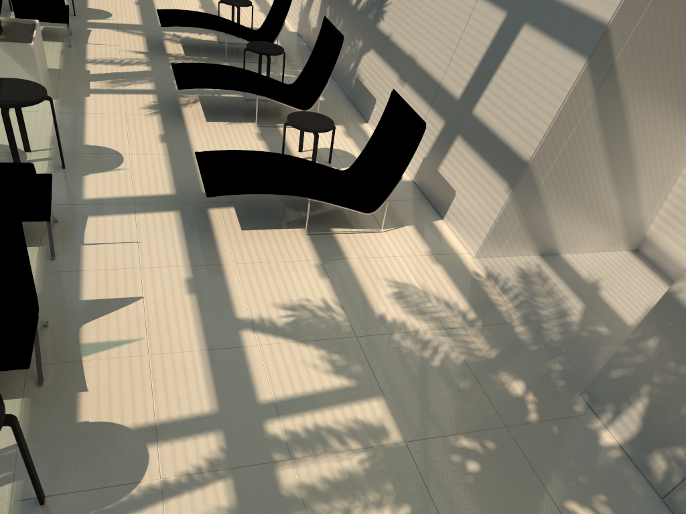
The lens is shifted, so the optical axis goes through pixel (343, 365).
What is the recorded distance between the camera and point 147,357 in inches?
170

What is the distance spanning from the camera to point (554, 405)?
4.58m

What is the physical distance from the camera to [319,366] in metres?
4.52

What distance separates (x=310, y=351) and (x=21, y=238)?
215 centimetres

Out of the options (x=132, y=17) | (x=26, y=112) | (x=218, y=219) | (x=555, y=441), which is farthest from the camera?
(x=132, y=17)

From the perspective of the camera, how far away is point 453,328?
511cm

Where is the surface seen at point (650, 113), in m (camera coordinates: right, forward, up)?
(2.85, 5.42, 2.34)

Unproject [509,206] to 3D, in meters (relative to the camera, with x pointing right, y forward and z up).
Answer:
(1.62, 5.70, 1.55)

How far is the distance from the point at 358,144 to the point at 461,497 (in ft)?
18.1

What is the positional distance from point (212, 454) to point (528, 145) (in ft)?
13.2

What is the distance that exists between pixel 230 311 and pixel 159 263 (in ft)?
2.98

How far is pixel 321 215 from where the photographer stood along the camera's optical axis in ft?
20.5

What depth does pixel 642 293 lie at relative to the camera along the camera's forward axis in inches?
237

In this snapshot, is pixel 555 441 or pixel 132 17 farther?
pixel 132 17

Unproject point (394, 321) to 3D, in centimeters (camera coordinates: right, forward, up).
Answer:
(45, 507, 38)

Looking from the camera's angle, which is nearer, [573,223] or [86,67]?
[573,223]

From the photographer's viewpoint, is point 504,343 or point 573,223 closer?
point 504,343

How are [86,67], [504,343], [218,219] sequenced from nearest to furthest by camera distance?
[504,343] → [218,219] → [86,67]

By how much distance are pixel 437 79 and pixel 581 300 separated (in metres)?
3.17

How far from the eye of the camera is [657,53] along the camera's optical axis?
16.4 ft

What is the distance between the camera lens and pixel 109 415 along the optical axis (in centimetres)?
388

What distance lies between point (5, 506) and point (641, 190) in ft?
20.6

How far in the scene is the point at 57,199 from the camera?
5.71 metres
